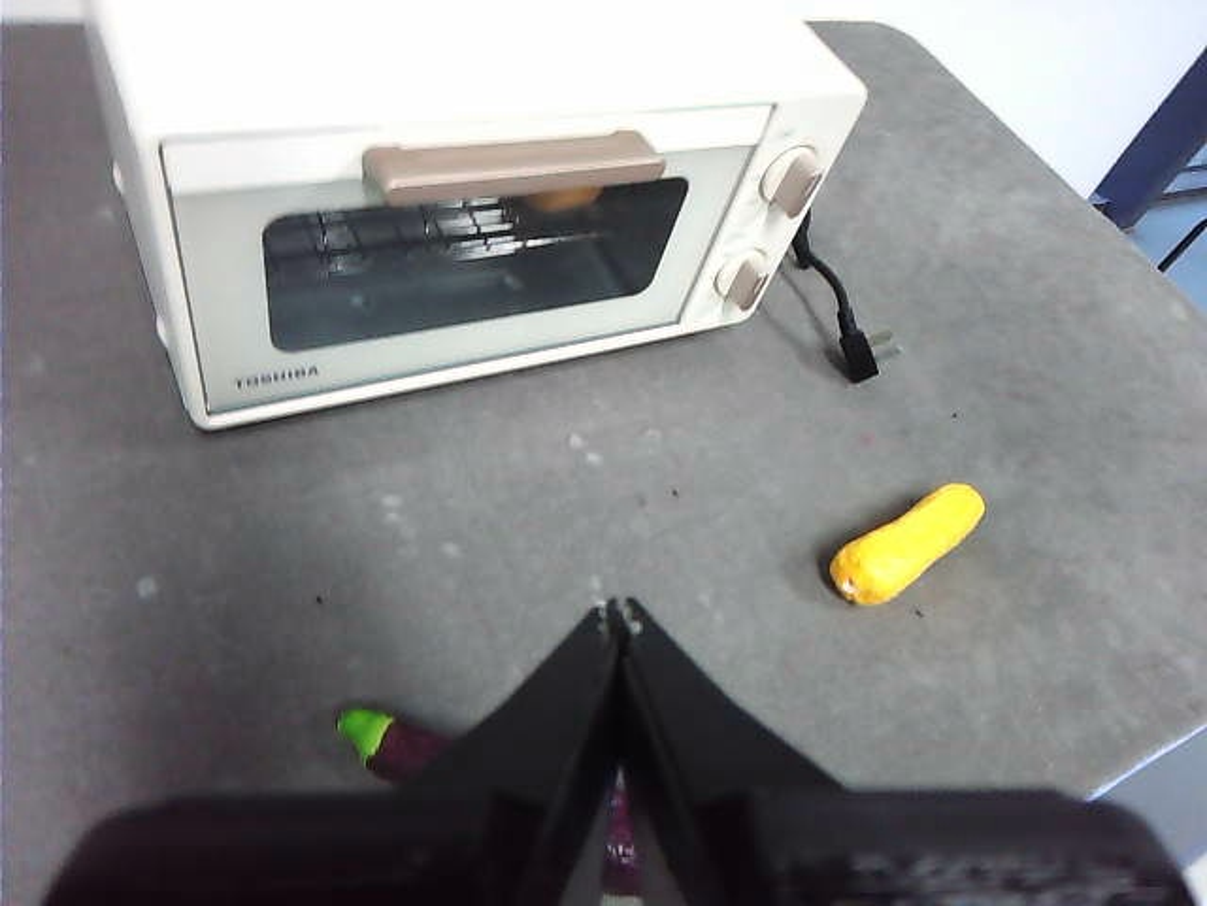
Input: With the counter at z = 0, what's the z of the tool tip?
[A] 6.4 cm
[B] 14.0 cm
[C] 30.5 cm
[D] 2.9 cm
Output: C
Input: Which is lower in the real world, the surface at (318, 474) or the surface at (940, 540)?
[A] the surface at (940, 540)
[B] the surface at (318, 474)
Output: B
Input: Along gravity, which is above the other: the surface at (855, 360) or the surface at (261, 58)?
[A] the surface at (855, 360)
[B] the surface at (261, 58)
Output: B
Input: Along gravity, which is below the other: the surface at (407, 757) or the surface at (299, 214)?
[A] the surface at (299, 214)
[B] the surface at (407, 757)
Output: B
